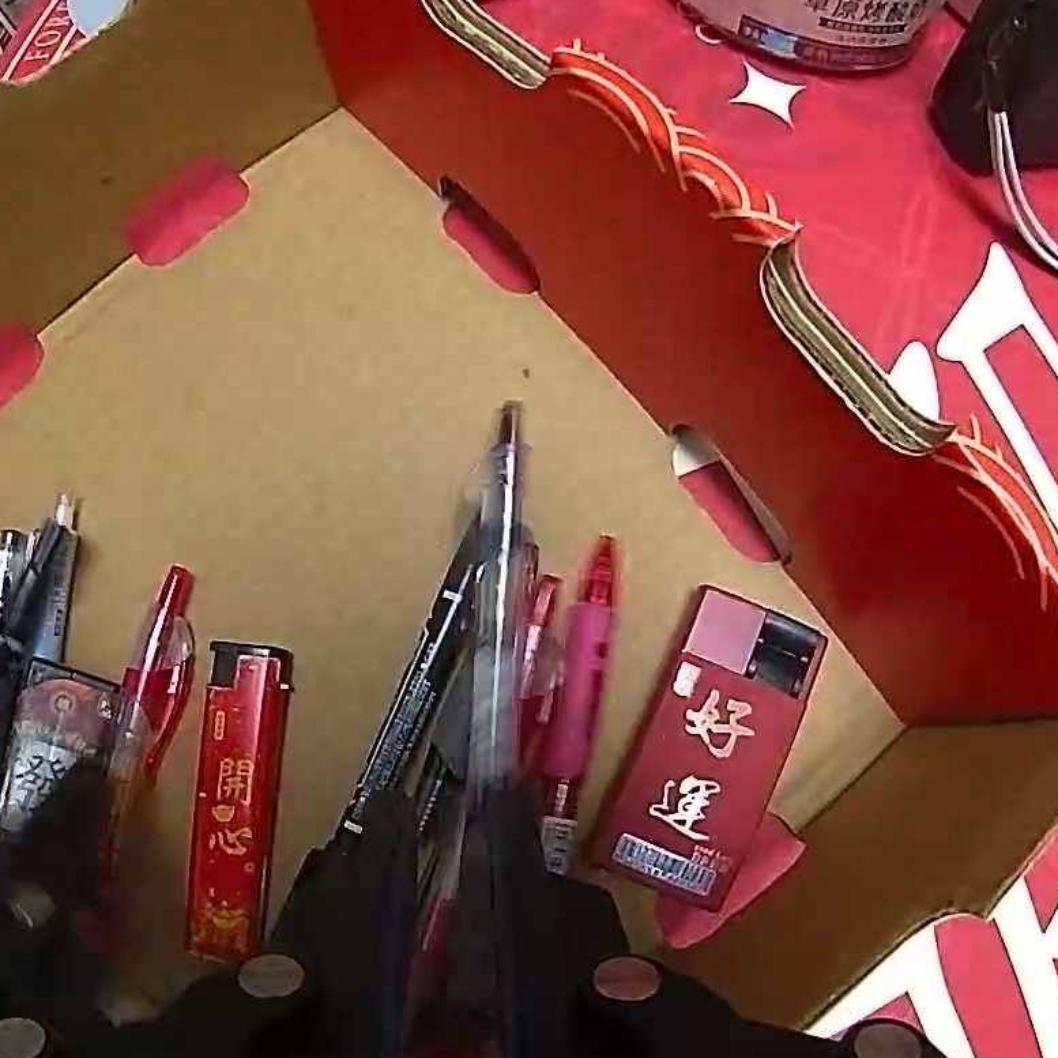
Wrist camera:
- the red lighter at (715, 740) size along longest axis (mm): 67
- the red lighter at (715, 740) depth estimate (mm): 179
